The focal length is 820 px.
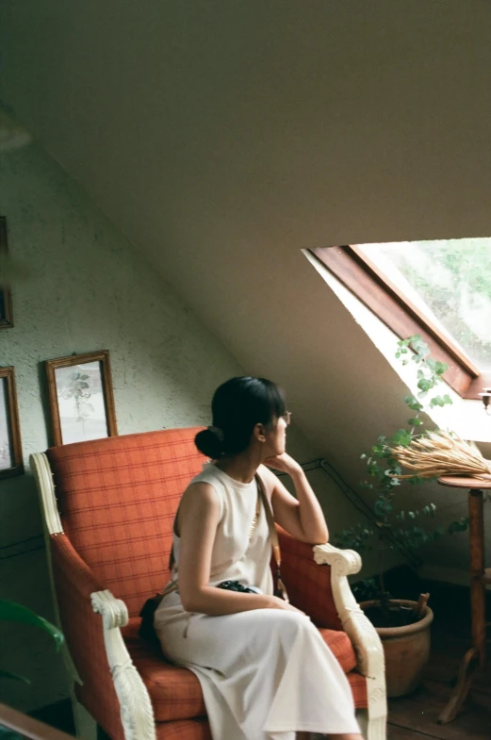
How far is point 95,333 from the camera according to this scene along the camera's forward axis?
3.10 metres

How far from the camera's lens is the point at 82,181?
3055mm

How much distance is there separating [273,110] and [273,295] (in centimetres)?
98

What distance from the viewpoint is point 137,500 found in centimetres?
279

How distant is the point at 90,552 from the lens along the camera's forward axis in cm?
265

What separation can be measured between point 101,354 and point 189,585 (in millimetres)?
1157

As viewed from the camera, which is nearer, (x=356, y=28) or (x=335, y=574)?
(x=356, y=28)

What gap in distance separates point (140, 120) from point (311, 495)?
50.7 inches

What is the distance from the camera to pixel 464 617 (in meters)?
3.67

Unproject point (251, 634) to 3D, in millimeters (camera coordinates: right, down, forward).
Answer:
(15, 689, 2123)

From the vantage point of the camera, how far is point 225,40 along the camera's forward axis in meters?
2.05

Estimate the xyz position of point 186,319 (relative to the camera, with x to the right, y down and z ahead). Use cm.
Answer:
(-25, -21, 340)

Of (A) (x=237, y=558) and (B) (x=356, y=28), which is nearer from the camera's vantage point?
(B) (x=356, y=28)

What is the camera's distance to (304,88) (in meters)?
2.08

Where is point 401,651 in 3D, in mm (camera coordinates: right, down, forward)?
(578, 1041, 3016)

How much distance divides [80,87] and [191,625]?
165 centimetres

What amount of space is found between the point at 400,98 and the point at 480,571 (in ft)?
5.75

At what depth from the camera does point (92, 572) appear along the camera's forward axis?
2.54 m

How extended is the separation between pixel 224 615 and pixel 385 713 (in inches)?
22.6

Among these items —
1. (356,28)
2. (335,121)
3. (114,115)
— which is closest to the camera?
(356,28)

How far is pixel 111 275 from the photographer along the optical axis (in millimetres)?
3154

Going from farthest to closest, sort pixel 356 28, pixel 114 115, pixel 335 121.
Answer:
pixel 114 115 → pixel 335 121 → pixel 356 28
